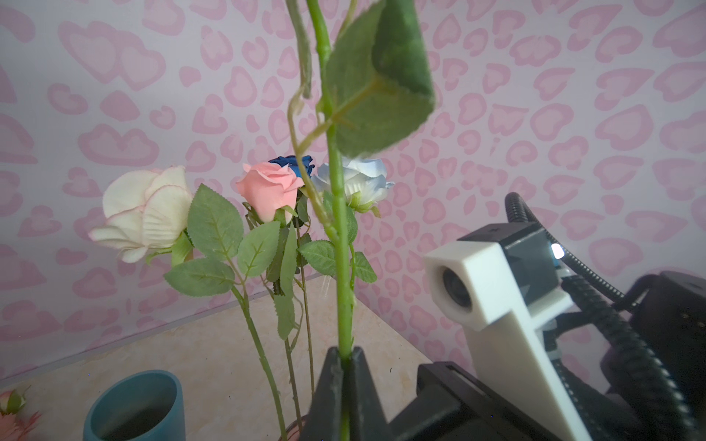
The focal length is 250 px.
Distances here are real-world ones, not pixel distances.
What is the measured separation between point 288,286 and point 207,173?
41.3 cm

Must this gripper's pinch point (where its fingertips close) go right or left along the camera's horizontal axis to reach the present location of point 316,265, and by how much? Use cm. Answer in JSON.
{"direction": "left", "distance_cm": 2.9}

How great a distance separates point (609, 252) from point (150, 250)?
74.8 cm

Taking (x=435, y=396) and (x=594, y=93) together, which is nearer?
(x=435, y=396)

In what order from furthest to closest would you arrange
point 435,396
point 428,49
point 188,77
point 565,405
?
point 428,49, point 188,77, point 435,396, point 565,405

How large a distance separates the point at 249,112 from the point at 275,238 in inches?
16.78

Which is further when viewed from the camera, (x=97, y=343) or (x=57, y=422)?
(x=97, y=343)

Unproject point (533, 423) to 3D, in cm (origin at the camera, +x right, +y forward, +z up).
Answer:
(8.5, 10.9, -8.4)

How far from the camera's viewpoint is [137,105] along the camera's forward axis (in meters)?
0.42

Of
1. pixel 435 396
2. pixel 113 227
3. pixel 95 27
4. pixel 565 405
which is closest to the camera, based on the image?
pixel 565 405

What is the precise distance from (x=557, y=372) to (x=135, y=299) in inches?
26.86

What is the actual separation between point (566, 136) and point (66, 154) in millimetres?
910

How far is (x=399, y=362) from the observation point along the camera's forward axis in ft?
2.12

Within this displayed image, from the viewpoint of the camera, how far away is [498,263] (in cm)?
10.0

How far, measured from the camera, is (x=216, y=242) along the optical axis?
0.21m

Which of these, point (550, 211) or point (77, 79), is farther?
point (550, 211)

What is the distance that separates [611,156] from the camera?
47.9 centimetres

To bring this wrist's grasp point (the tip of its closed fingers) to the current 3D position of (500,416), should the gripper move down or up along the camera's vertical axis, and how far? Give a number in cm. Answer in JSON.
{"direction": "down", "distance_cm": 3.3}

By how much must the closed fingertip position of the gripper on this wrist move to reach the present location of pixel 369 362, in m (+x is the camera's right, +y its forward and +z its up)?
(0.065, 0.526, -0.284)

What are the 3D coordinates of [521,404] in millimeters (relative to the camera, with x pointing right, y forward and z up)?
(84, 116, -81)

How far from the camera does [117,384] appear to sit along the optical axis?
243mm

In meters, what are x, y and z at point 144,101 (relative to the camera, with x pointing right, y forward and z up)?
(-0.341, 0.423, 0.190)

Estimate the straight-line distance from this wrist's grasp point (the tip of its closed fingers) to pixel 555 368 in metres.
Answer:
0.09

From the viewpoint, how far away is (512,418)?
114 millimetres

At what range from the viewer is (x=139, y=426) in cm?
26.6

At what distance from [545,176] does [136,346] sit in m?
0.93

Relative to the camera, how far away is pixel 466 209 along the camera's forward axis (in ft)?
2.15
